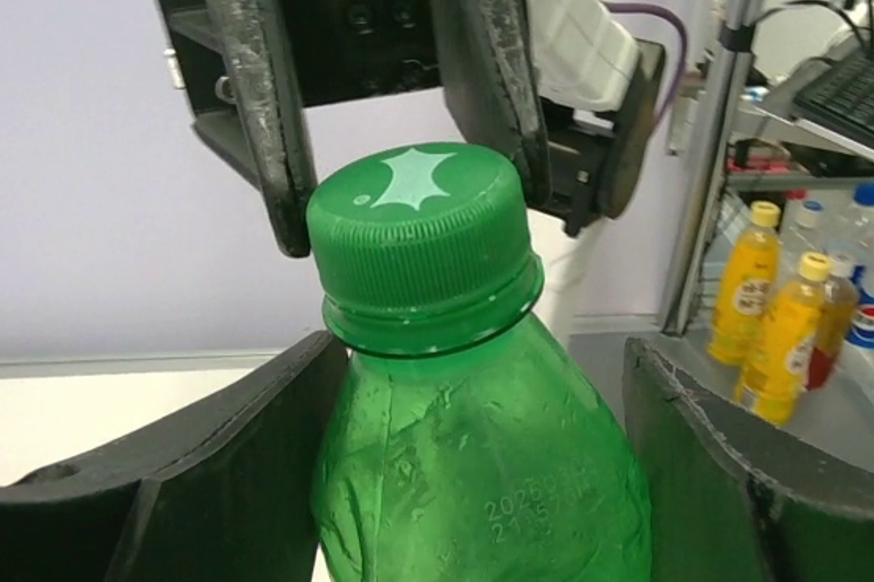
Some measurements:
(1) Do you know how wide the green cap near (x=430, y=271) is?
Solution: 3.0 centimeters
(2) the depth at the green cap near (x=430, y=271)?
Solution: 9.0 centimeters
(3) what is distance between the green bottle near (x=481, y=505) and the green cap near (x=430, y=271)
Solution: 3.5 centimeters
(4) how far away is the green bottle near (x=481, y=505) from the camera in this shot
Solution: 9.7 centimeters
